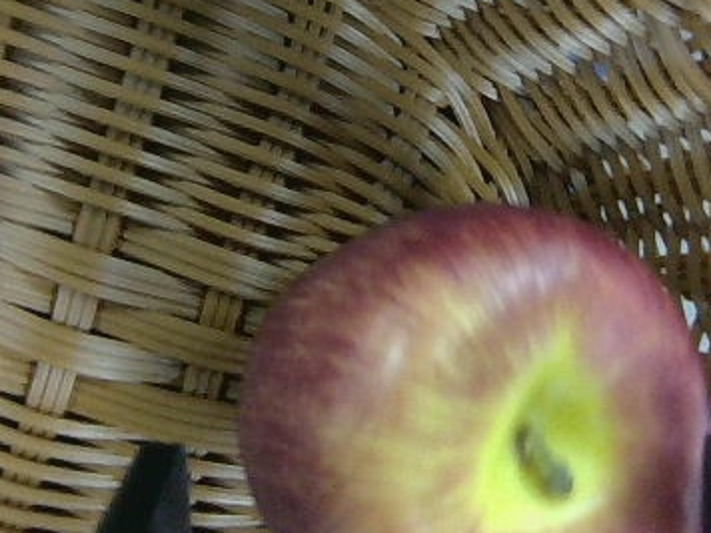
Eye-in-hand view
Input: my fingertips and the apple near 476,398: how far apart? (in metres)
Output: 0.015
